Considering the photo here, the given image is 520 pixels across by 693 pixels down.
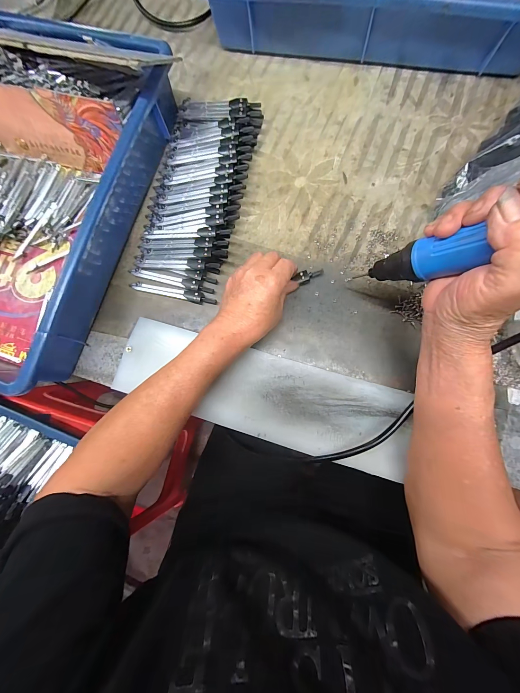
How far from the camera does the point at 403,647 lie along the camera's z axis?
0.572ft

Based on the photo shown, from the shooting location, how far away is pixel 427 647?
169 millimetres

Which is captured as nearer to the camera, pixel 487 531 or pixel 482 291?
pixel 482 291

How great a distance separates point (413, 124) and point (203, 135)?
0.271m

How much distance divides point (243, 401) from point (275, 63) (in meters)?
0.464

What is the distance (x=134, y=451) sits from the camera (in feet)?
0.783

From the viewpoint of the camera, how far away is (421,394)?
0.242 meters

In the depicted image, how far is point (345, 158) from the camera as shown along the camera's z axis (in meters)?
0.354

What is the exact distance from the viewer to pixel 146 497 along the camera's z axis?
2.595 feet

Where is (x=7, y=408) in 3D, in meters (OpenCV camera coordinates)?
(-0.421, 0.103, 0.456)

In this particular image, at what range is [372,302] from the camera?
32.5cm

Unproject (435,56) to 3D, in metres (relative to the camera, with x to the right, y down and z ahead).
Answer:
(0.221, -0.366, 0.344)

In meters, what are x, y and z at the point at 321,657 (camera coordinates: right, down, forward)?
(0.038, 0.192, 0.169)

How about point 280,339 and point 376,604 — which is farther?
point 280,339

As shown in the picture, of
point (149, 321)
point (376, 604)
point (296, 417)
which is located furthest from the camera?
point (149, 321)

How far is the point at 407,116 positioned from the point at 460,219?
27.5cm

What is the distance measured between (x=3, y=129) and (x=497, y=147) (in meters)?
0.593

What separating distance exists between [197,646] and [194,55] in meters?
0.642

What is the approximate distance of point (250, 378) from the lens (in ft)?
1.020

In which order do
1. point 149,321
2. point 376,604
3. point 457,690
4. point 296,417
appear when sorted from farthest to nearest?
point 149,321 > point 296,417 > point 376,604 > point 457,690

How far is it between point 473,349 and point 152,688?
0.284 meters

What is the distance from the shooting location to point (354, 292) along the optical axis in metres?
0.329

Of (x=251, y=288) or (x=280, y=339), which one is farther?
(x=280, y=339)
